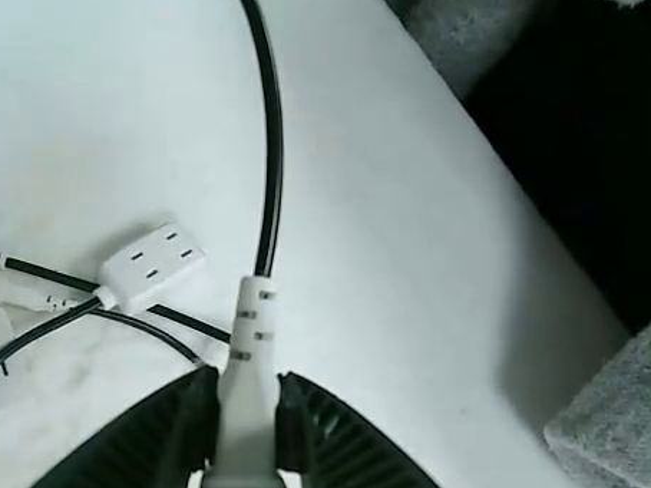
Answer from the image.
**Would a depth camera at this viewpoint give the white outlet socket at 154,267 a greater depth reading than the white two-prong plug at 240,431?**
yes

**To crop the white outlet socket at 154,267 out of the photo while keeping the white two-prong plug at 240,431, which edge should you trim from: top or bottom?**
top

